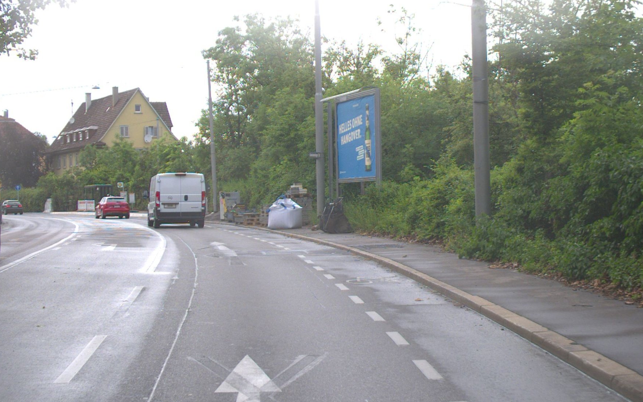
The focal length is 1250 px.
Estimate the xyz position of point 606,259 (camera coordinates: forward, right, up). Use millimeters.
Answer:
(16201, 3689, -746)

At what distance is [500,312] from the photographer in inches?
532

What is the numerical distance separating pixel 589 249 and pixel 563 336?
500 centimetres

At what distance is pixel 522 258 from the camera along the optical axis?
19486 millimetres

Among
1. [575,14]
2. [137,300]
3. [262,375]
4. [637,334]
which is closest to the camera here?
[262,375]

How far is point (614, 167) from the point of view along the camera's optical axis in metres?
16.1

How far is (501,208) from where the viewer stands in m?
22.3

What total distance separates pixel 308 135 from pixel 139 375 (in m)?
41.9

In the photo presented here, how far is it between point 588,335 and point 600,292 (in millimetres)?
3967

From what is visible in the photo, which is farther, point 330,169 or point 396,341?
point 330,169

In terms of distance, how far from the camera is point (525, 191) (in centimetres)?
2183

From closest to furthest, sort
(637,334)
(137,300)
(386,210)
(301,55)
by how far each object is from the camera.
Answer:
(637,334) → (137,300) → (386,210) → (301,55)

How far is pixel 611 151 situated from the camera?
17.2 meters

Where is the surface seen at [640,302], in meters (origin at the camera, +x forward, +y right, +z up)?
(13.99, 3.56, -1.13)

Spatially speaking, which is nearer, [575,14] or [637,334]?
[637,334]

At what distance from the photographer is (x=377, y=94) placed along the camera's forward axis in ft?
129

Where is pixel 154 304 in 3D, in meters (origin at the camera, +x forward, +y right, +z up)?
(15.66, -2.09, -1.28)

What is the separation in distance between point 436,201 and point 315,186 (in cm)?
2042

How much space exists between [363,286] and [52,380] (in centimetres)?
866

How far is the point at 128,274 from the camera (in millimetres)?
20352

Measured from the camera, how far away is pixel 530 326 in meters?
12.3

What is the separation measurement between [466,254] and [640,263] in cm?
836
